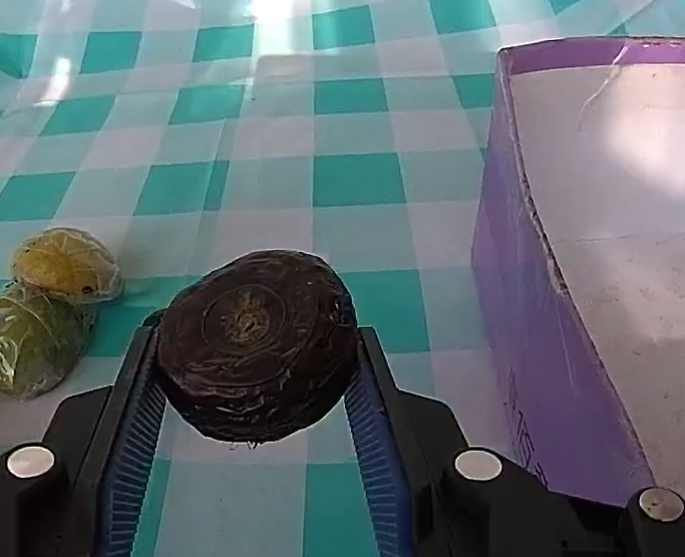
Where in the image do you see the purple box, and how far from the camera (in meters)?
[533,313], 0.181 meters

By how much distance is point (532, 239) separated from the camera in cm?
17.6

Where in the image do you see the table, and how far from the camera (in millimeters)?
[252,92], 483 millimeters

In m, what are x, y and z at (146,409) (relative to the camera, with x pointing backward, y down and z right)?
(-0.100, 0.023, -0.033)

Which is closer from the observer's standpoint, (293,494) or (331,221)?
(293,494)

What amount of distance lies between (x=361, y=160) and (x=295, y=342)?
0.314m

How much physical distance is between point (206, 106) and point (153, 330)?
38.9 centimetres

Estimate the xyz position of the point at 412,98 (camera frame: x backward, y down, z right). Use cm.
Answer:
(-46.4, -13.7, 5.7)

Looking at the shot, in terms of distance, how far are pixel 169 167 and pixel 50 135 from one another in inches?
5.13

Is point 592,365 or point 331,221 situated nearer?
point 592,365

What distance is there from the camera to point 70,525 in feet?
0.227

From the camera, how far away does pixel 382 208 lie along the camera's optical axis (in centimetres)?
37.0

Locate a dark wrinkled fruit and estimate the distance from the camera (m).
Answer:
(257,343), 0.107 m

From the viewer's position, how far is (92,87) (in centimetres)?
51.0

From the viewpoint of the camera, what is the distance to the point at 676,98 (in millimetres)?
286

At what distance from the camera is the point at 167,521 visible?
0.230m

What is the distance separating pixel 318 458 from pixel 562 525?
0.605 ft

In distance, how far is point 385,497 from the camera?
0.088 meters

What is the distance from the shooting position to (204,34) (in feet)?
1.830
